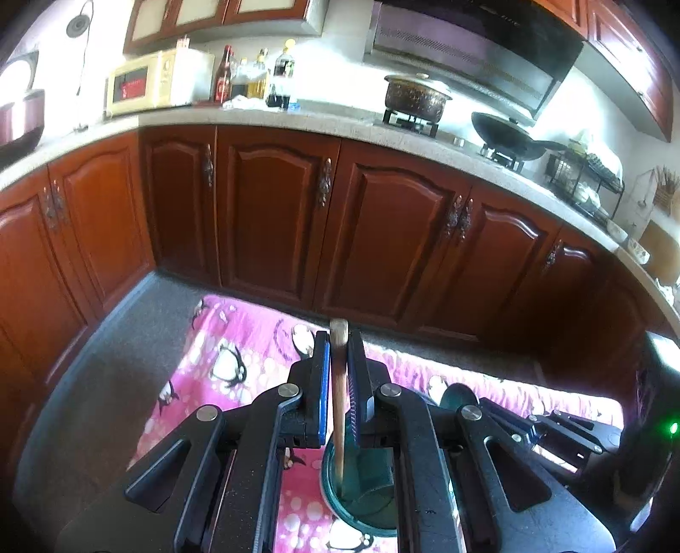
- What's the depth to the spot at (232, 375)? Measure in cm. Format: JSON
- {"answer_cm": 29.1}
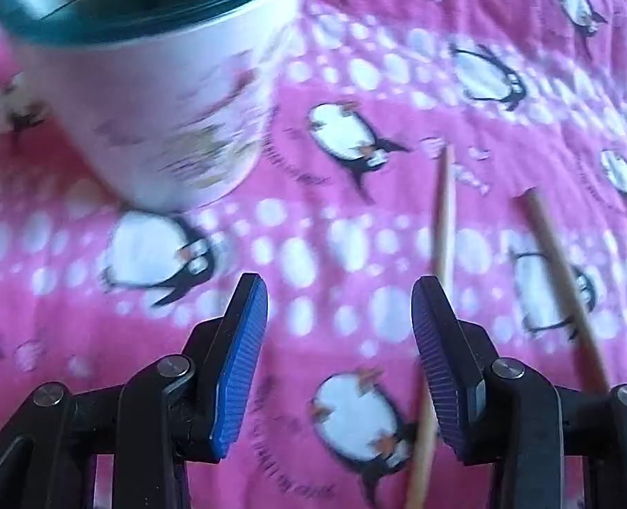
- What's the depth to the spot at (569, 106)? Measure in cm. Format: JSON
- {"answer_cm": 24.9}
